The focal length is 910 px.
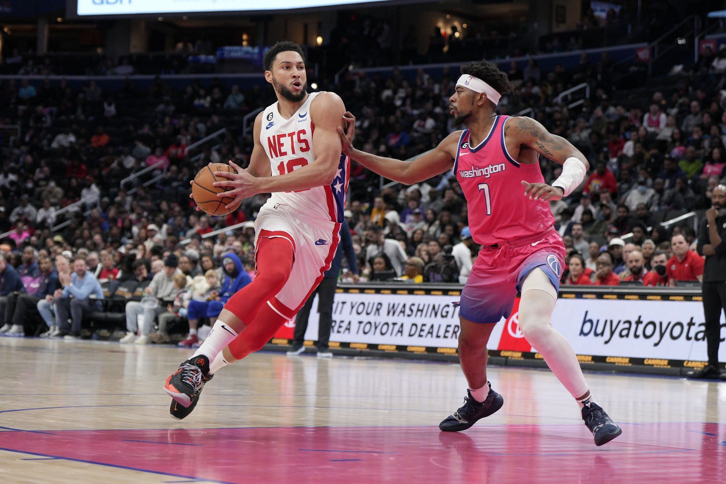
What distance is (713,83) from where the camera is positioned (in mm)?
18844

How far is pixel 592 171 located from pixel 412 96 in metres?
8.71

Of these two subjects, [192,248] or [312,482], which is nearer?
[312,482]

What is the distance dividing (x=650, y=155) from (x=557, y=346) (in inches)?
507

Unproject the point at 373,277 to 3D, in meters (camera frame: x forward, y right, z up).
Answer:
(13.96, 0.15, -0.55)

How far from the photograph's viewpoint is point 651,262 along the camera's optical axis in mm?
11891

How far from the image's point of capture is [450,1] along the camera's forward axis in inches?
1123

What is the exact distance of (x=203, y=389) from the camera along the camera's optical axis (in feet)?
22.0

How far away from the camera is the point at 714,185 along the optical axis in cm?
1389

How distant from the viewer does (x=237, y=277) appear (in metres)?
13.0

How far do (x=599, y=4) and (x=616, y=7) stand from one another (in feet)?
2.29

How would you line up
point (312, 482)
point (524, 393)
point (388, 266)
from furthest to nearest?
point (388, 266) → point (524, 393) → point (312, 482)

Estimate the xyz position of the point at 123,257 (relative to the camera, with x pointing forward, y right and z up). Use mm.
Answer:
(17859, -4695, -303)

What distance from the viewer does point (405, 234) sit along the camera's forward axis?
16328 millimetres

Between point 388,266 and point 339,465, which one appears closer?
point 339,465

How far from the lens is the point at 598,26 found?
26.1 m

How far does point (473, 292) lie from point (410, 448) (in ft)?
3.66

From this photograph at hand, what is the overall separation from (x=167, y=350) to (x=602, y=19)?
62.3 ft

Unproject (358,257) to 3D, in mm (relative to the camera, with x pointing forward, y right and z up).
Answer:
(15422, -80, -256)

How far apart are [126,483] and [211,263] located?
11945 millimetres

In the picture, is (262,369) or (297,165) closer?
(297,165)

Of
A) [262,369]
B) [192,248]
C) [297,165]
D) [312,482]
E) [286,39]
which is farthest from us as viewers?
[286,39]

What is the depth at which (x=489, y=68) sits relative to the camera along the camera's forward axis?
5.02m
